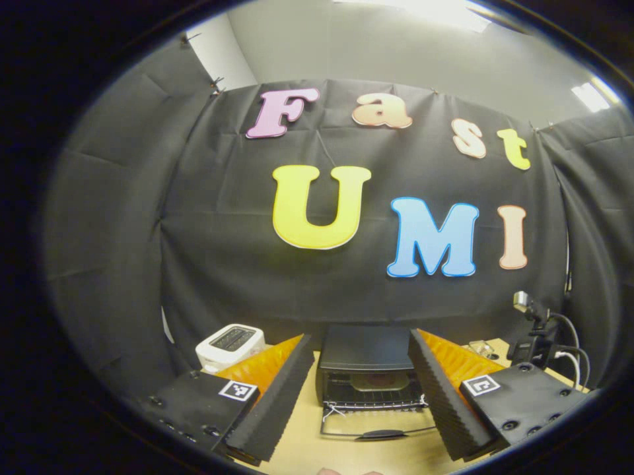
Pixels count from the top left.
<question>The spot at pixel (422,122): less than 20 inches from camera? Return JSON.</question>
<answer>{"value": false}</answer>
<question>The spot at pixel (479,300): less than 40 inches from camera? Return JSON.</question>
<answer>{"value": true}</answer>
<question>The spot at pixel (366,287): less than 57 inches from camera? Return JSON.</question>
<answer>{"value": true}</answer>
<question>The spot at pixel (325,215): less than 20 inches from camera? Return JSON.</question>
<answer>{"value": false}</answer>
